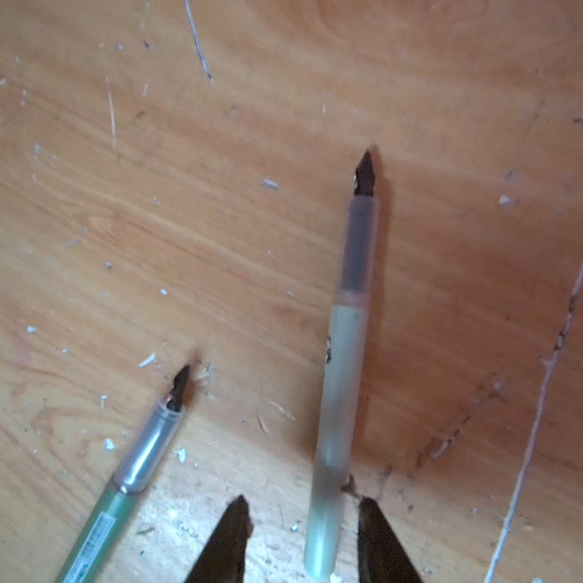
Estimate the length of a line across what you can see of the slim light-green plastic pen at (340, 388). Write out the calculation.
Actual span: about 13.0 cm
Opposite edges: (316, 579), (370, 151)
Apparent span = sqrt((370 - 316)^2 + (579 - 151)^2) = 431 px
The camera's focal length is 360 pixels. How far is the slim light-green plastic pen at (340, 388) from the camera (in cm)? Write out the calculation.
Depth = focal length * actual span / apparent span = 360 * 13.0 / 431 = 10.9 cm
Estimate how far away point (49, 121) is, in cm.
12.9
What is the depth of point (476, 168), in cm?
11.1
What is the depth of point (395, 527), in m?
0.117
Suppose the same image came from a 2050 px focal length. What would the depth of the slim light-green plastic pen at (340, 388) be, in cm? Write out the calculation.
Depth = focal length * actual span / apparent span = 2050 * 13.0 / 431 = 61.8 cm
